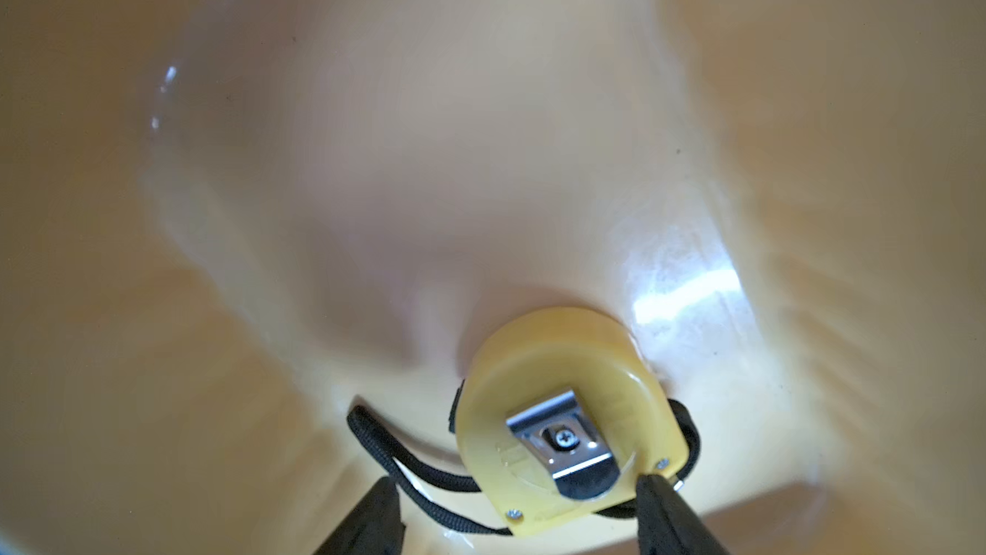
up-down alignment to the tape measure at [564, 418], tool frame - up 2.0 cm
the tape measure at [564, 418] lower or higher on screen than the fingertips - higher
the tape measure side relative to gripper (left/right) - right
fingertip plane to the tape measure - 0.6 cm
